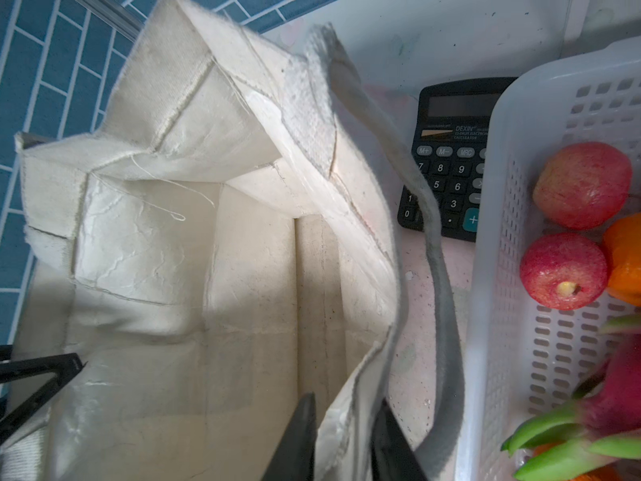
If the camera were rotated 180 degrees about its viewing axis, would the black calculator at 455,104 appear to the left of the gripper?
Yes
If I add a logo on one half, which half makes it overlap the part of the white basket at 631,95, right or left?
Right
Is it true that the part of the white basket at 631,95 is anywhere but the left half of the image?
Yes
